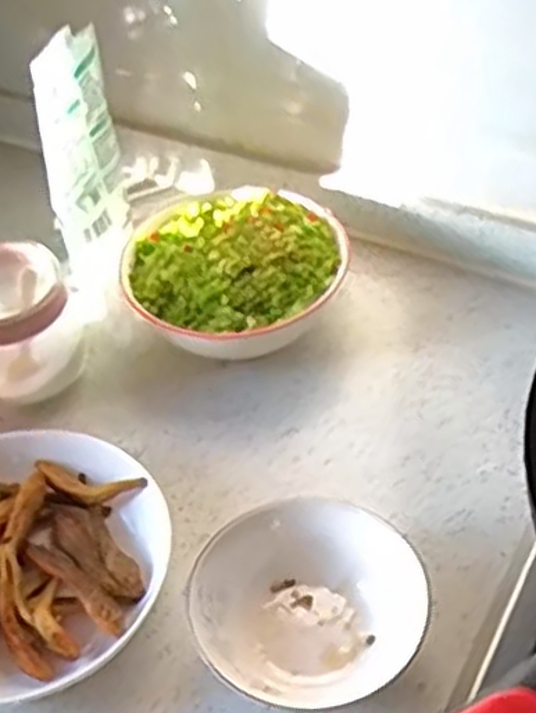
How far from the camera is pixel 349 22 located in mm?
713

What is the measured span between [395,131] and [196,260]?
7.57 inches

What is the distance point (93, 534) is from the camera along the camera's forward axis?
1.918 feet

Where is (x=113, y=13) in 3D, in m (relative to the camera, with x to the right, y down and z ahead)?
(-0.166, -0.365, 1.028)

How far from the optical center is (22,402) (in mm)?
676

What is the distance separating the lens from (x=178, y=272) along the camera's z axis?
26.99 inches

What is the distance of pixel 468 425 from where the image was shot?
2.135ft

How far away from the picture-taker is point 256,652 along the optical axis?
1.706ft

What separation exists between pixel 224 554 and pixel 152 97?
0.455m

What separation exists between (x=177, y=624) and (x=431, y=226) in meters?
0.392

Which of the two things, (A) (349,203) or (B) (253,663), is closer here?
(B) (253,663)

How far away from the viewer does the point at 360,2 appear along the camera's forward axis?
700 millimetres

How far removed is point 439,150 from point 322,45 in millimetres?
120

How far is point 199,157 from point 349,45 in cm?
18.6

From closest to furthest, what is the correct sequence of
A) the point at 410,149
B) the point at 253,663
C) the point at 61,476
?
1. the point at 253,663
2. the point at 61,476
3. the point at 410,149

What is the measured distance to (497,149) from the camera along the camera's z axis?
0.707m

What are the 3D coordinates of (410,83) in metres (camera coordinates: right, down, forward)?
(0.107, -0.203, 0.714)

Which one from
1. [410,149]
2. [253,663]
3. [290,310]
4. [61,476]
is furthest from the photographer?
[410,149]

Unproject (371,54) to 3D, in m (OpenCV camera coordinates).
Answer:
(0.078, -0.224, 0.716)

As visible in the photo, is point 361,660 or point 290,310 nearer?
point 361,660

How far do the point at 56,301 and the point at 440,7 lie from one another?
0.340m

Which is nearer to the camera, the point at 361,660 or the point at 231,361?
the point at 361,660

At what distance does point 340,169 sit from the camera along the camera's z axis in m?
0.782
